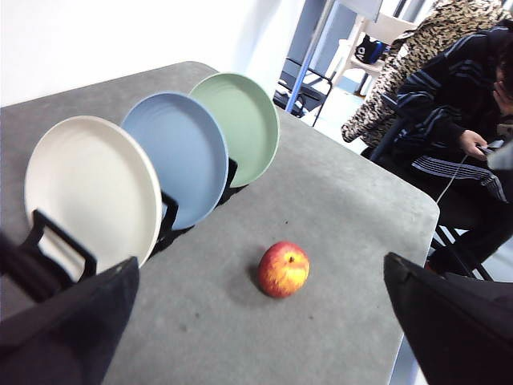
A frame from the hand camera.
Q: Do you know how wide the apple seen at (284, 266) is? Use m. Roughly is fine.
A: 0.08 m
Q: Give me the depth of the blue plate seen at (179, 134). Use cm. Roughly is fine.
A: 55 cm
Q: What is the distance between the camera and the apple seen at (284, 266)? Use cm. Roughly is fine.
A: 51 cm
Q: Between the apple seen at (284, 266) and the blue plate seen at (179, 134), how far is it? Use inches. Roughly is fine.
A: 10 in
